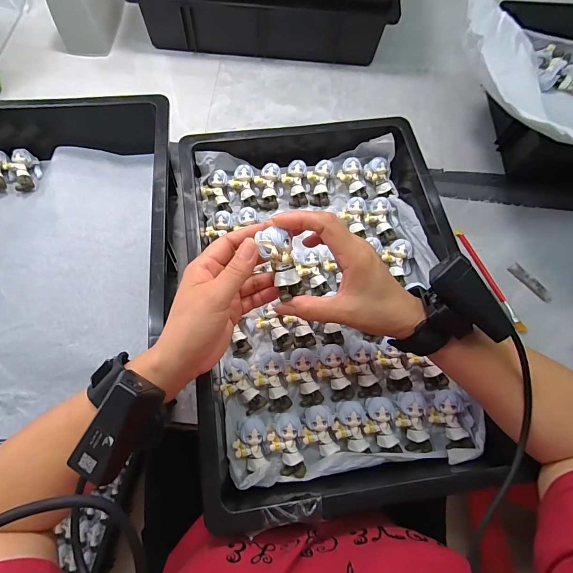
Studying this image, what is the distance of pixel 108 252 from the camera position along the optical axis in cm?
43.0

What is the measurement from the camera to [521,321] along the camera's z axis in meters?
0.459

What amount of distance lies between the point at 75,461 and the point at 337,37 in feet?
2.309

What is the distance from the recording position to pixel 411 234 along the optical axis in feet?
1.458

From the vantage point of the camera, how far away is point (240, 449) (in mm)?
327

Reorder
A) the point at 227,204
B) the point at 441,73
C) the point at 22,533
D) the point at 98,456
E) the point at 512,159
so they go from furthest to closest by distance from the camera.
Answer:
the point at 441,73 → the point at 512,159 → the point at 227,204 → the point at 22,533 → the point at 98,456

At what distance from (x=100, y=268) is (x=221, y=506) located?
32.1 centimetres

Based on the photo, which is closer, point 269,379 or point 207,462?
point 207,462

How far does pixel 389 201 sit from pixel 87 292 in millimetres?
422

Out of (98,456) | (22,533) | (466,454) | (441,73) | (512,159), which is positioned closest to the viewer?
(98,456)

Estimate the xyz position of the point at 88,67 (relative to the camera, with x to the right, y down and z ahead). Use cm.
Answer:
(-37.3, -40.7, 61.2)

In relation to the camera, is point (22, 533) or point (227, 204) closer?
point (22, 533)

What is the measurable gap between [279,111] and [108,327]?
18.05 inches

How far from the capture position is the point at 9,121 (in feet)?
1.639

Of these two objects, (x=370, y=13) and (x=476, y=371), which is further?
(x=370, y=13)

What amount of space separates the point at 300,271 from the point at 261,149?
20.0cm

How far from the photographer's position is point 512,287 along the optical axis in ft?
1.580

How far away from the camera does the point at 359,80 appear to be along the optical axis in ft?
2.069

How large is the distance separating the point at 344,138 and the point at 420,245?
195 millimetres

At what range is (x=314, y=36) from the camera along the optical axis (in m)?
0.594

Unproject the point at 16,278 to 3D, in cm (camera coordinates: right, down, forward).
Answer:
(-35.0, -0.9, 40.3)

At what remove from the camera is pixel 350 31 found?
589 mm

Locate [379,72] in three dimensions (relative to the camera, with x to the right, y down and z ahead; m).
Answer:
(0.168, -0.393, 0.641)
